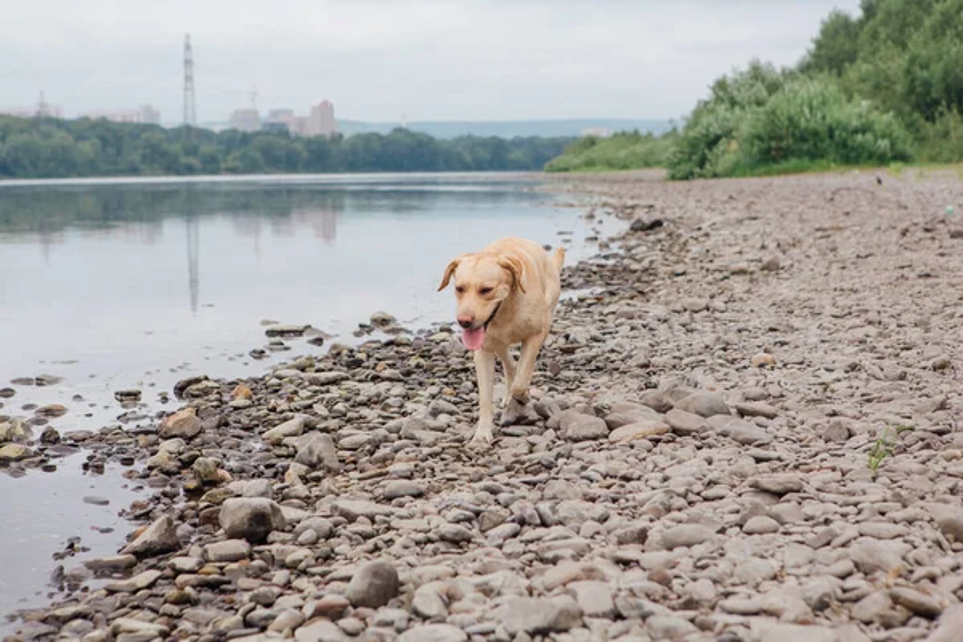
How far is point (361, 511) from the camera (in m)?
4.949
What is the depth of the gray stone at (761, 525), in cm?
413.7
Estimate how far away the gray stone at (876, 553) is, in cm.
365.1
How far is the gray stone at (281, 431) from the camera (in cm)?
674.2
